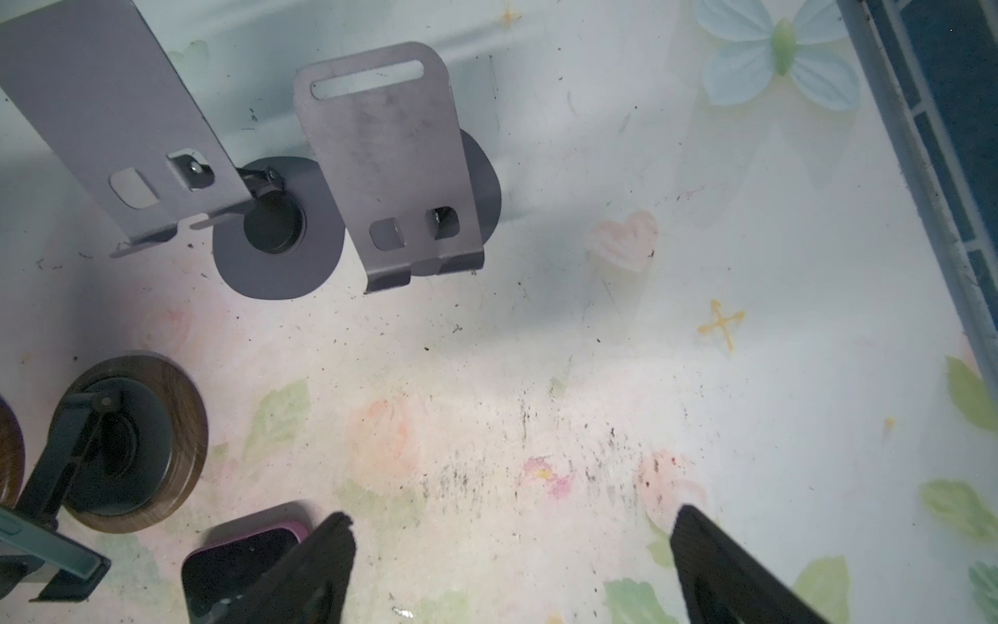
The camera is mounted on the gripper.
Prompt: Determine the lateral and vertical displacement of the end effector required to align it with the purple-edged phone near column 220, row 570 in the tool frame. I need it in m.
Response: left by 0.154 meters and down by 0.107 meters

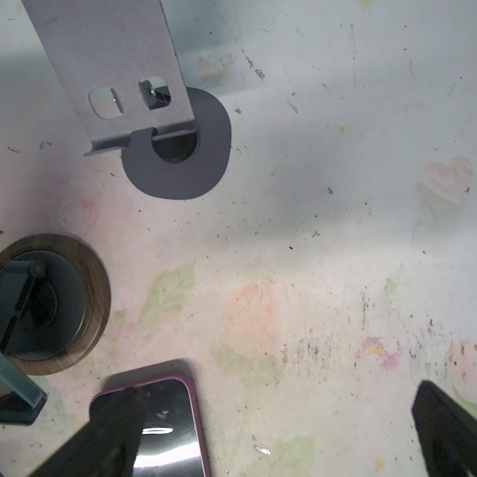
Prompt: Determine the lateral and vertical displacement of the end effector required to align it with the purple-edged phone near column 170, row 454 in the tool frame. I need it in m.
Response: left by 0.069 meters and down by 0.122 meters

